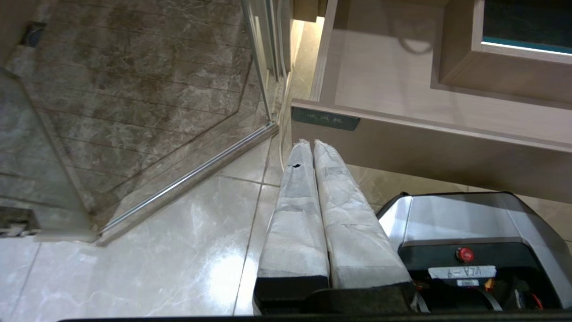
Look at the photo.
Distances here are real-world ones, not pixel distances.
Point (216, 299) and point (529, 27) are 0.99 m apart.
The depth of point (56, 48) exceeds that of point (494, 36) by 0.26 m.
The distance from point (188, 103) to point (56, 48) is 0.49 m.
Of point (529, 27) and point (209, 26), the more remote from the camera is point (209, 26).
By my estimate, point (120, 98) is 0.86 m from the camera.
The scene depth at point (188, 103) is 0.86 m.
